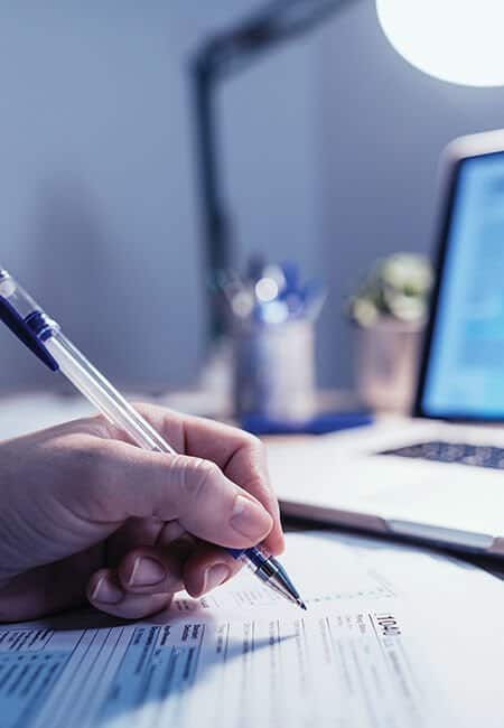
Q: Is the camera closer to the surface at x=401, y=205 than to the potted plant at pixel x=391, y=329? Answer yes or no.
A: No.
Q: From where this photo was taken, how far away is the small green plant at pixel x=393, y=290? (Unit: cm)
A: 113.0 cm.
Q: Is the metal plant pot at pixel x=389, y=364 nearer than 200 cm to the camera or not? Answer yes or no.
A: Yes.
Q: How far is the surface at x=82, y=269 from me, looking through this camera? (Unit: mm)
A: 1370 mm.
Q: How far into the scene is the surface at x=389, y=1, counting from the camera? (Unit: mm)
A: 906 mm.
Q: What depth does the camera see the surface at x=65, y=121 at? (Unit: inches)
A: 53.2 in.
